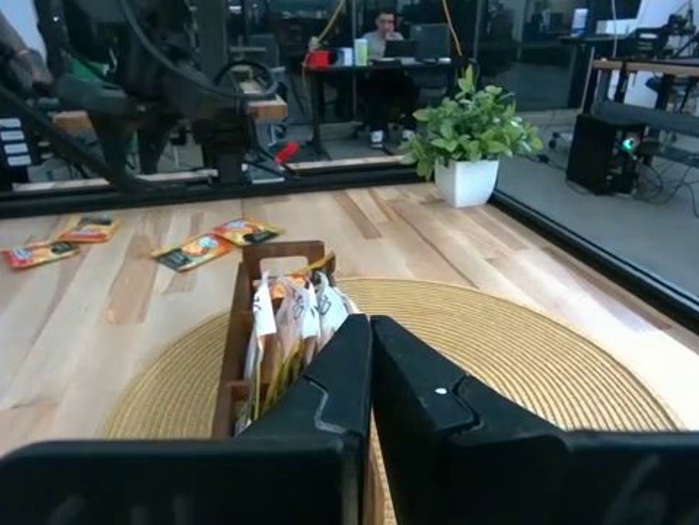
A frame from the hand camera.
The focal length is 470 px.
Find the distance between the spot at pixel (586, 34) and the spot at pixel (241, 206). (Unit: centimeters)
~388.2 cm
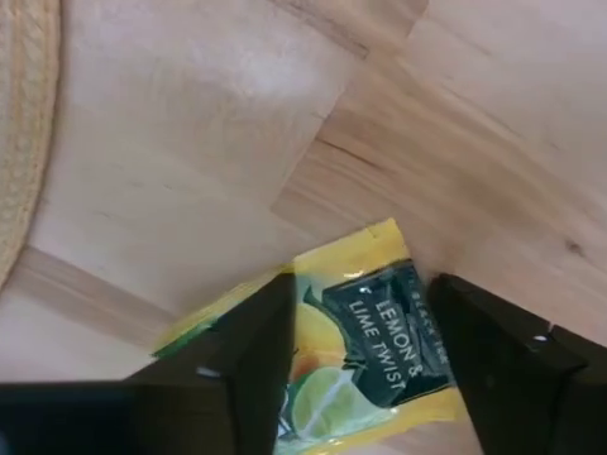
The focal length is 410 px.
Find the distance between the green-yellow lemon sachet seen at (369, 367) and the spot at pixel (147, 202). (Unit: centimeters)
~7.2 cm
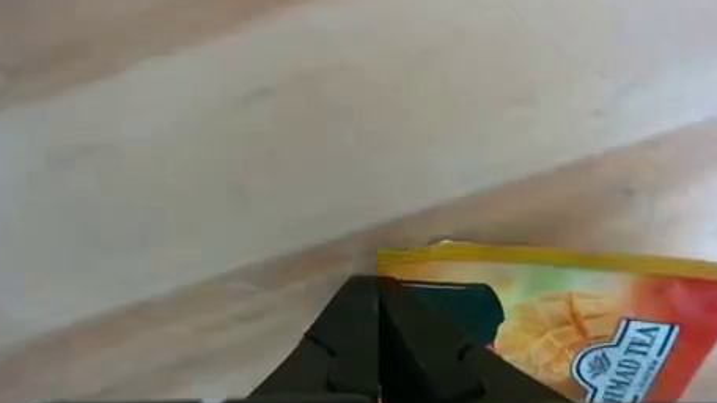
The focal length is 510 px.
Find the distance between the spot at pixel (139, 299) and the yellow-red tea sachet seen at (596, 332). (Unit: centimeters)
~9.6 cm
